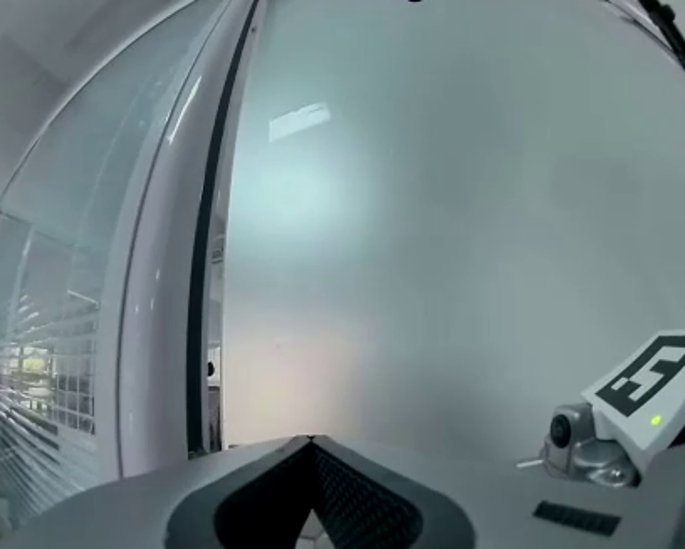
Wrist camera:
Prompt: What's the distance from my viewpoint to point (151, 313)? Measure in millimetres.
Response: ~150 millimetres

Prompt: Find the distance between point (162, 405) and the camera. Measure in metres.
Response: ~0.134 metres

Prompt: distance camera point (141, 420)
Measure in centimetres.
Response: ~12.5 centimetres

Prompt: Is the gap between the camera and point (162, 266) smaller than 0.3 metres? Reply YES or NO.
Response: YES

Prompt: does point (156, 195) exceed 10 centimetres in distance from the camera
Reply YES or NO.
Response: YES

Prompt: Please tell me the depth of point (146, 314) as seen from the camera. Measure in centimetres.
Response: ~14.9 centimetres

